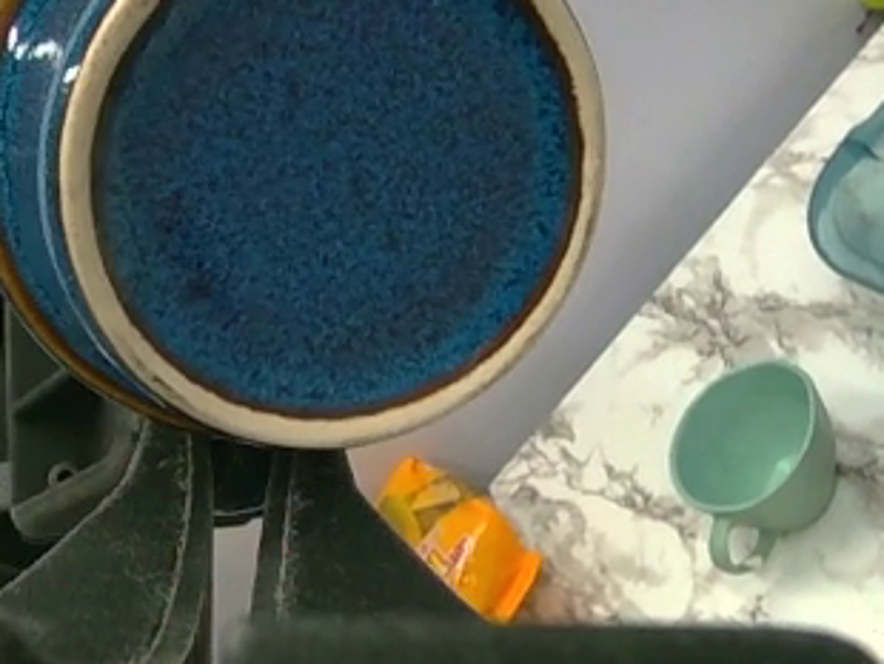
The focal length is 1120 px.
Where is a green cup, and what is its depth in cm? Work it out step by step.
Pixel: (757, 440)
Edges: (716, 379), (793, 532)
Size in pixels = sqrt((793 - 716)^2 + (532 - 379)^2) = 171 px
Actual size ≈ 9.3 cm
Distance = focal length * actual size / size in pixels = 1120 * 9.3 / 171 = 60.9 cm
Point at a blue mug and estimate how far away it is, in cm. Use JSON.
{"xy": [280, 95], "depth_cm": 9.9}
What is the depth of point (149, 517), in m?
0.10
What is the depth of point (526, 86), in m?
0.10
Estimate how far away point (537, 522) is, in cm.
76.1
